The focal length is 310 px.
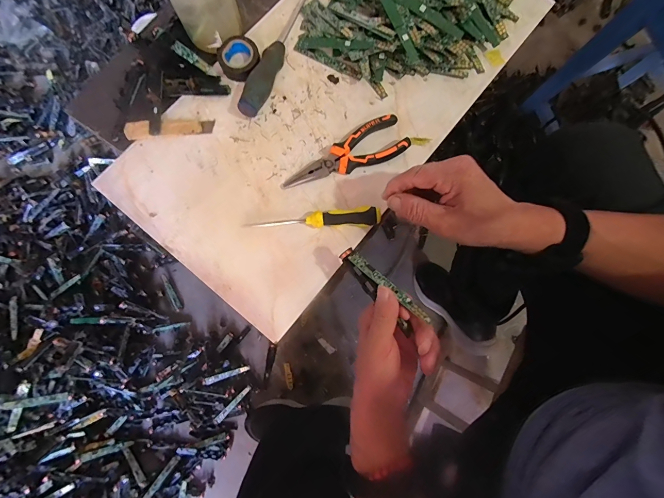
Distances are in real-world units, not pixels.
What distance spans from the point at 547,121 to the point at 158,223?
0.849 metres

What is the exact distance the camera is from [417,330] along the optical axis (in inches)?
11.72

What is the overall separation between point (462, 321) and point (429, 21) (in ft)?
1.754

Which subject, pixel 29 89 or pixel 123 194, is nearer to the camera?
pixel 123 194

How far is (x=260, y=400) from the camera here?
2.376 ft

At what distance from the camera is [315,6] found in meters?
0.422

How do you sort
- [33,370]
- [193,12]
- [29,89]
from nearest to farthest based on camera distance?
1. [193,12]
2. [33,370]
3. [29,89]

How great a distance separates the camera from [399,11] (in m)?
0.397

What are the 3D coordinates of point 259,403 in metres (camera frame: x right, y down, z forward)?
(-0.169, 0.358, 0.722)

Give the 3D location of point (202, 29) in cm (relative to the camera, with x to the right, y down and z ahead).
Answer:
(-16.0, -27.1, 38.6)

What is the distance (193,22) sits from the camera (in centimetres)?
37.8

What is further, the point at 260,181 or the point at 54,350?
the point at 54,350

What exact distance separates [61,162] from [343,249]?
0.892m

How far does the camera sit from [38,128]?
32.02 inches

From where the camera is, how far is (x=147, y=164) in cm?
37.5

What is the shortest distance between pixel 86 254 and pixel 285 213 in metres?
0.661

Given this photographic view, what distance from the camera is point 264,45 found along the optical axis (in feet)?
1.360

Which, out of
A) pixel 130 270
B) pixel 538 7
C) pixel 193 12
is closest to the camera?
pixel 193 12

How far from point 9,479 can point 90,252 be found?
45.0 centimetres

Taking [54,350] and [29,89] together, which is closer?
[54,350]

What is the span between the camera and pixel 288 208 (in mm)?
372

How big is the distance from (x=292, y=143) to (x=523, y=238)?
0.908 feet

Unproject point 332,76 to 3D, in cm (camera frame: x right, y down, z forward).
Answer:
(0.0, -22.8, 41.1)
